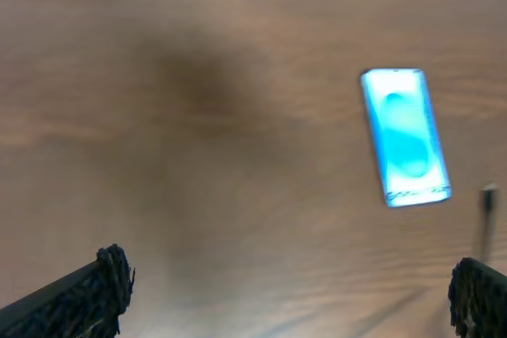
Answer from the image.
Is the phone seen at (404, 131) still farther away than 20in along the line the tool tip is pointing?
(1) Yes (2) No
(2)
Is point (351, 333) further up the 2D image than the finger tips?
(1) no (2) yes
(1)
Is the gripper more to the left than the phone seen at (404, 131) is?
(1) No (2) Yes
(2)
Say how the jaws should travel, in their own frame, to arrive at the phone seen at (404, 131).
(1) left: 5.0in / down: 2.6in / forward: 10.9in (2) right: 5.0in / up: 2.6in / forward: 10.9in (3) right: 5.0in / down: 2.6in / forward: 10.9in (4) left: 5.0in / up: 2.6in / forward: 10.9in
(3)
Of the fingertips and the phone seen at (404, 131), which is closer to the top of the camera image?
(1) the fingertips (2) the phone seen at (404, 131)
(2)
